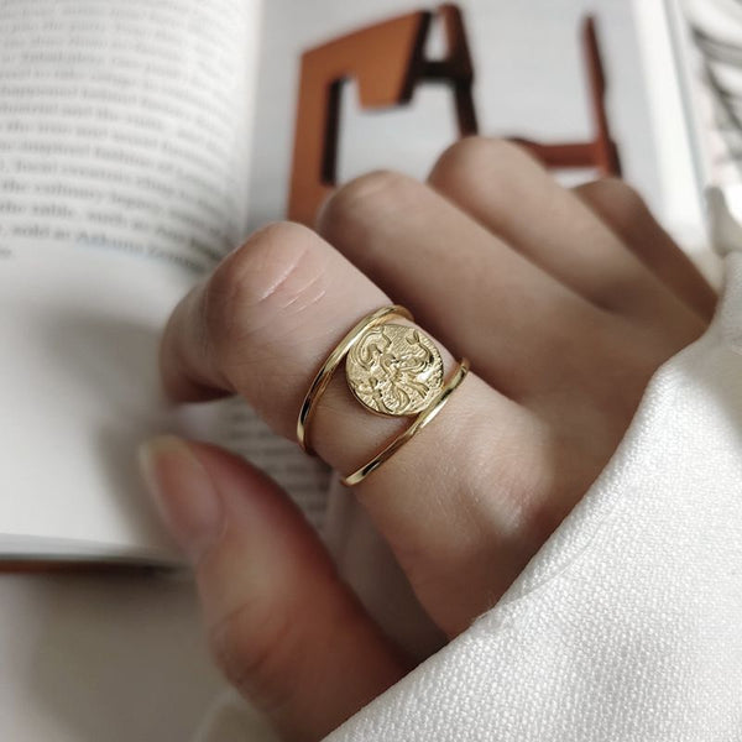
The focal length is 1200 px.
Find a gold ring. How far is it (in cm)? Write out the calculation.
Position in the image: (336, 362)
Endpoints: (297, 438), (391, 304)
Span in the image = sqrt((391 - 297)^2 + (438 - 304)^2) = 164 px
Physical span: about 1.8 cm
Depth = focal length * physical span / span in the image = 1200 * 1.8 / 164 = 13.2 cm
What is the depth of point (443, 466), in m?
0.130
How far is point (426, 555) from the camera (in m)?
0.130
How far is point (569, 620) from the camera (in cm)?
11.6
